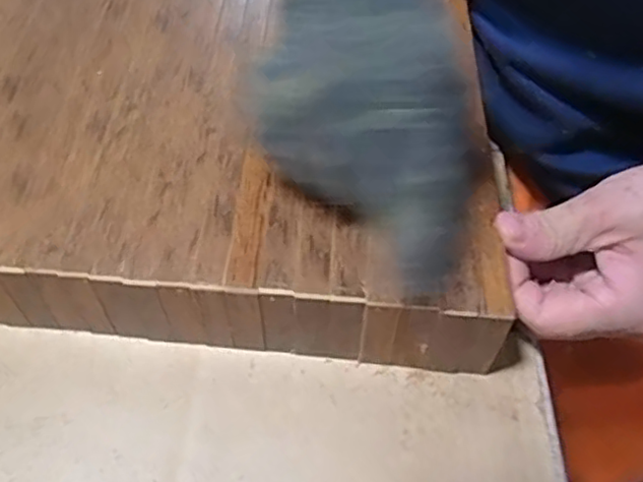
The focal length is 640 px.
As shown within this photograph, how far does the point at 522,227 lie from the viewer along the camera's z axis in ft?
1.018

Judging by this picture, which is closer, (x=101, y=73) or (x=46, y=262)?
(x=46, y=262)

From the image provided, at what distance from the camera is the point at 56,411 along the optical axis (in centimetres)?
31.2

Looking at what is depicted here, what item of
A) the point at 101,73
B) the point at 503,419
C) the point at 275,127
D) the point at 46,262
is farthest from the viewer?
the point at 101,73

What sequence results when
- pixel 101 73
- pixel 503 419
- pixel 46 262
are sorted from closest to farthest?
pixel 46 262 < pixel 503 419 < pixel 101 73

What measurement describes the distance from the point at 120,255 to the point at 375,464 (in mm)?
149

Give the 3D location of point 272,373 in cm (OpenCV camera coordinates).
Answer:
(-2.6, 6.5, 32.9)

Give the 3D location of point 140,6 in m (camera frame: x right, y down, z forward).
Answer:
(-0.119, -0.154, 0.394)

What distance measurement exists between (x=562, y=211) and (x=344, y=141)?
12.3cm

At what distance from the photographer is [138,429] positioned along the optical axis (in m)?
0.310

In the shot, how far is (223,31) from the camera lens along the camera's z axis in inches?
15.06

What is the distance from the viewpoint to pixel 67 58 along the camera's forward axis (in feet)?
1.197

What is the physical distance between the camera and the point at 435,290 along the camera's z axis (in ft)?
0.944

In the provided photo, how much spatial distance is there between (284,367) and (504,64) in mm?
209

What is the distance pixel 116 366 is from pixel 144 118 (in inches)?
5.20

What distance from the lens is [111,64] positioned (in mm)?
362

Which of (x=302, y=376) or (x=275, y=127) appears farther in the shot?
(x=302, y=376)

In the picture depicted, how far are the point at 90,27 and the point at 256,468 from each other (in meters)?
0.274

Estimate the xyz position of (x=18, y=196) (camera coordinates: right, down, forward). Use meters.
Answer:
(-0.154, -0.022, 0.310)

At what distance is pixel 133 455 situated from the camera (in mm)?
303

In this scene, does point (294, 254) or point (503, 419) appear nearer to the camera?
point (294, 254)

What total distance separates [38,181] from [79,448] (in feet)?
0.433

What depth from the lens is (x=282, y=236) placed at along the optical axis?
0.984 feet
